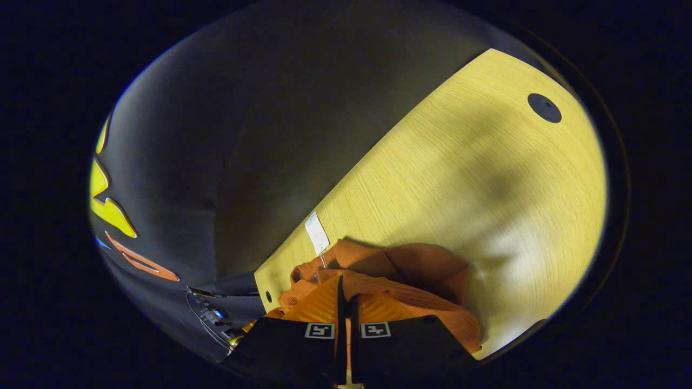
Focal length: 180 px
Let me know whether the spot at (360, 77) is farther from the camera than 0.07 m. yes
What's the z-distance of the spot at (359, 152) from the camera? approx. 0.288 m
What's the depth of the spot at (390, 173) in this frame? approx. 0.266 m
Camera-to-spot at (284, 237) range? approx. 0.442 m
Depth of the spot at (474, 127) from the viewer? approx. 0.173 m
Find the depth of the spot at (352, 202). approx. 0.311 m
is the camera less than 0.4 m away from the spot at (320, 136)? yes
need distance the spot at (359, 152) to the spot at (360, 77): approx. 0.153 m
